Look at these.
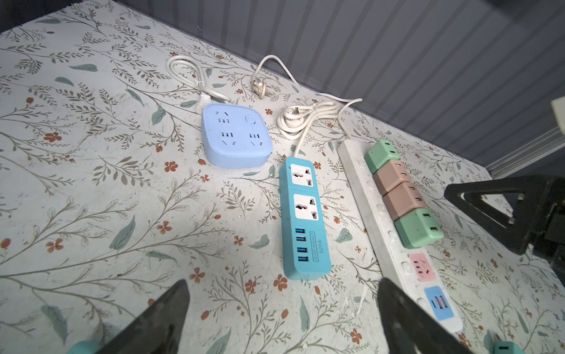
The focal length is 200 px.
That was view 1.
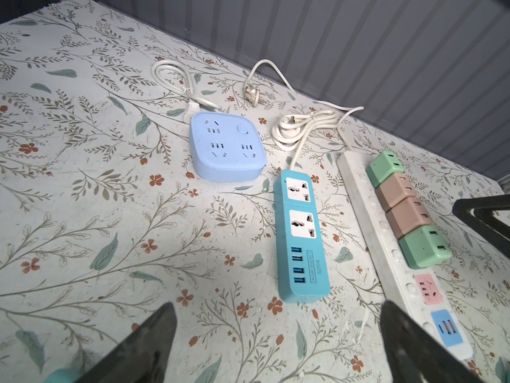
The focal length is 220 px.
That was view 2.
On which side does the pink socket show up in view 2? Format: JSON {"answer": "right"}
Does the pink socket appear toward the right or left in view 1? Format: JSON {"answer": "right"}
